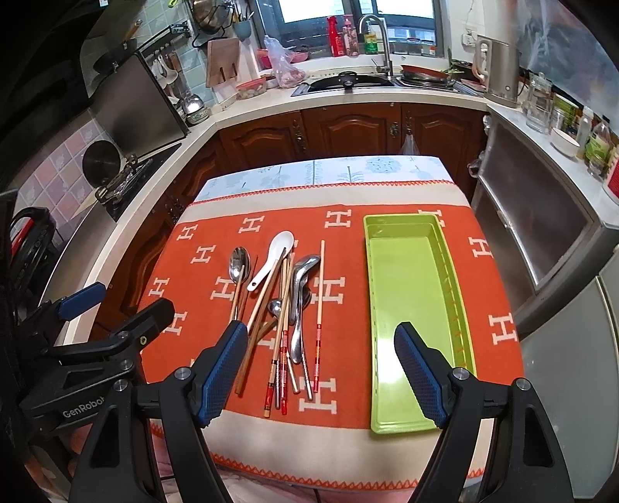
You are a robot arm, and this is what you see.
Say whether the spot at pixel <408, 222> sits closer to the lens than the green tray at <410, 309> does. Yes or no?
no
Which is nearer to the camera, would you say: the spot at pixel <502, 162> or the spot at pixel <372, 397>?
The spot at pixel <372, 397> is closest.
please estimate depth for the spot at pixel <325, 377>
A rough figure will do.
Somewhere near 27 cm.
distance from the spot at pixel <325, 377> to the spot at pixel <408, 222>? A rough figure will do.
About 26 cm.
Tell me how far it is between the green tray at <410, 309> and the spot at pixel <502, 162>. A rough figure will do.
Just about 75 cm.
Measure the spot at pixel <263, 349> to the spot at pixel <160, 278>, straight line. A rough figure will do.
approx 30 cm
